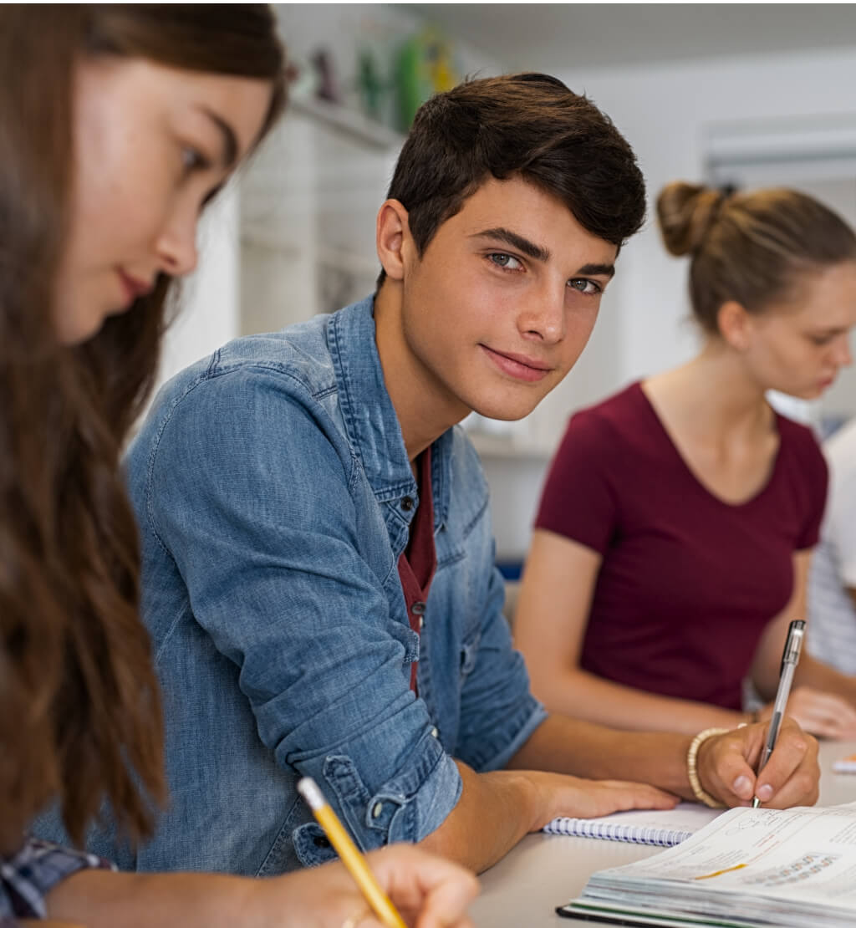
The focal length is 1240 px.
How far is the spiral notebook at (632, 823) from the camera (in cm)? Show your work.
Edge pixels: (545, 834), (720, 814)
Actual size ≈ 14.9 cm
Apparent size = sqrt((720 - 545)^2 + (834 - 814)^2) = 176 px
Depth = focal length * actual size / apparent size = 1240 * 14.9 / 176 = 105.0 cm
